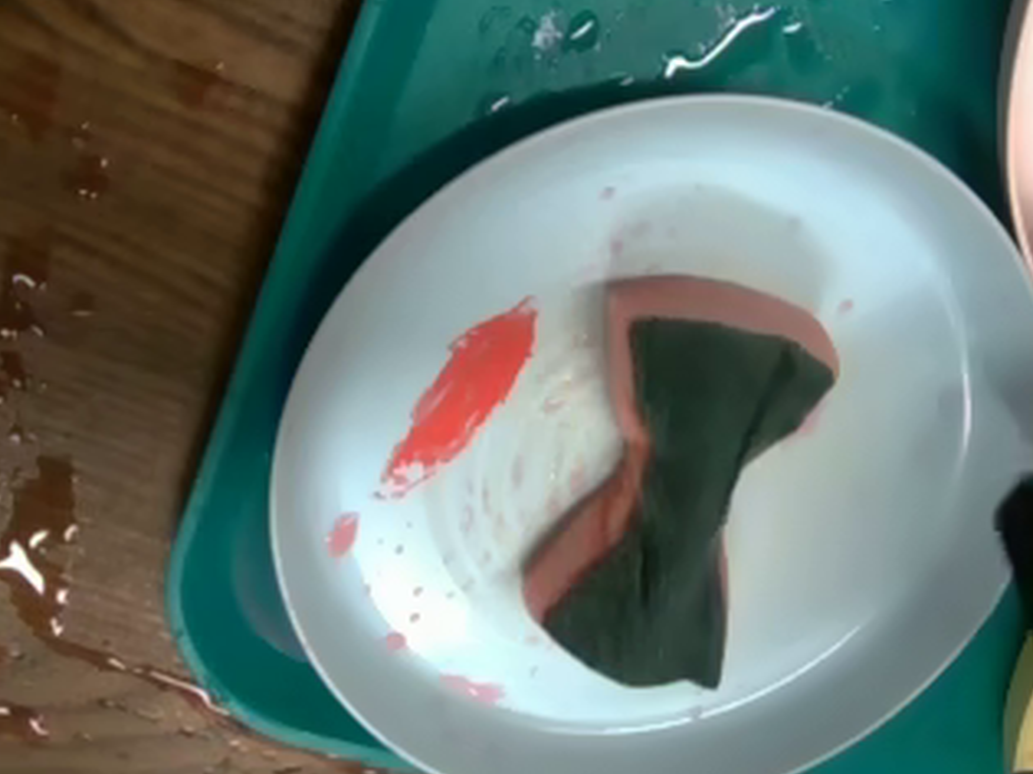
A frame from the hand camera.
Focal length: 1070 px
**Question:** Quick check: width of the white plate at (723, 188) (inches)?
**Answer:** It's about 7.2 inches across.

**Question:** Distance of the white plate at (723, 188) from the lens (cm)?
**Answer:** Looks like 23.5 centimetres.

